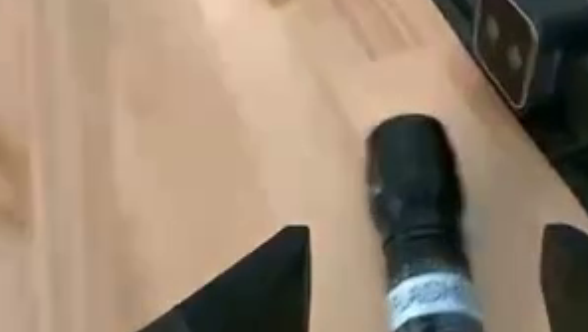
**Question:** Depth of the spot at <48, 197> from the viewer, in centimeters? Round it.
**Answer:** It's 28 centimeters away.

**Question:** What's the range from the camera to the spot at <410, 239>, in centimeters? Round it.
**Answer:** 20 centimeters from the camera.

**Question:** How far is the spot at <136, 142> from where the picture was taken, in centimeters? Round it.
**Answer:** It's 29 centimeters away.

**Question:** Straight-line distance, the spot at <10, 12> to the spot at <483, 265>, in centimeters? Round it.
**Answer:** Approximately 29 centimeters.

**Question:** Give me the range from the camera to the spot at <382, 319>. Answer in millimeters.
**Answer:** Maybe 217 millimeters.

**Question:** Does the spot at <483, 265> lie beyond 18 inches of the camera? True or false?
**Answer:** false

